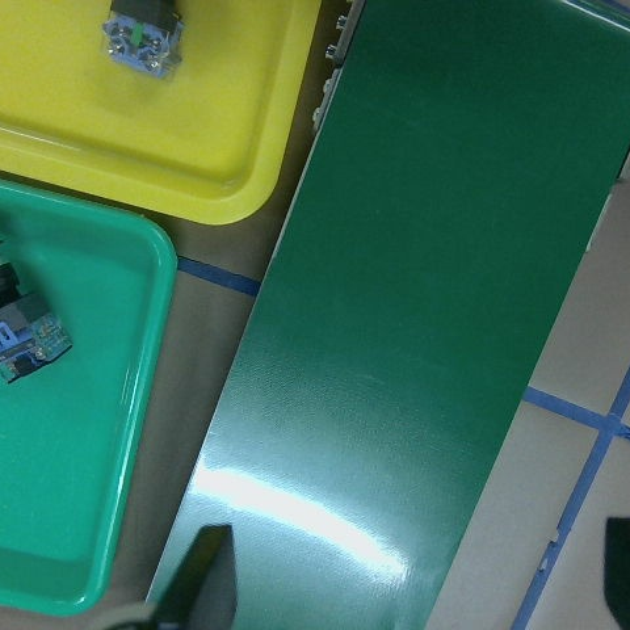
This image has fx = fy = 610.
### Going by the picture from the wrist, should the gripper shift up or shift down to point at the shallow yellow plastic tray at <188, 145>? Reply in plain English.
Direction: up.

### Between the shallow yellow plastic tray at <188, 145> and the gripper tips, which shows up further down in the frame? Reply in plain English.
The gripper tips are further down in the frame.

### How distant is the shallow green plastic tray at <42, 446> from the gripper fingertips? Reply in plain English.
31.1 centimetres, roughly.

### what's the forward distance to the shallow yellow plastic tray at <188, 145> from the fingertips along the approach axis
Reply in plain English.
Approximately 21.8 centimetres.

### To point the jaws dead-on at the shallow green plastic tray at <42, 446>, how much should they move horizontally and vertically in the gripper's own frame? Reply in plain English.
You'd move 21.8 centimetres left and 4.9 centimetres down.

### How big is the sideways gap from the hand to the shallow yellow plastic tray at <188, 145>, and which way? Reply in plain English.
Estimate: 12.0 centimetres left.

